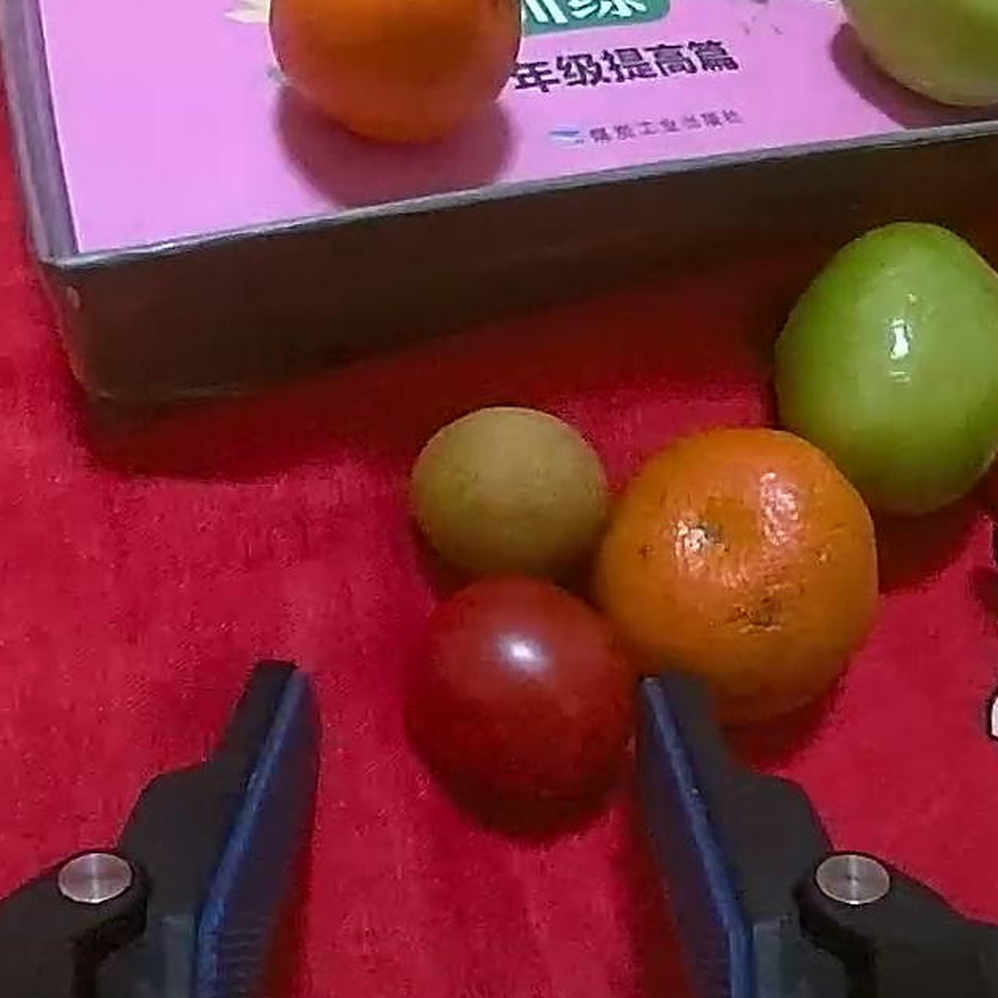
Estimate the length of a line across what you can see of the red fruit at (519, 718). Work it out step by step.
Real size ≈ 2.9 cm
Edges: (504, 802), (544, 583)
Size in pixels = √((544 - 504)² + (802 - 583)²) = 223 px
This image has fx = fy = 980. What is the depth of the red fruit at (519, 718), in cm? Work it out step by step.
Depth = focal length × real size / size in pixels = 980 × 2.9 / 223 = 12.7 cm
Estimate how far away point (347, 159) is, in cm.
16.2
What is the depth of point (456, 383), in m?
0.151
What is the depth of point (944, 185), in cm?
16.7
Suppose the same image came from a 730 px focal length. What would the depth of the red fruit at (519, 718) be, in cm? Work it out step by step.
Depth = focal length × real size / size in pixels = 730 × 2.9 / 223 = 9.5 cm
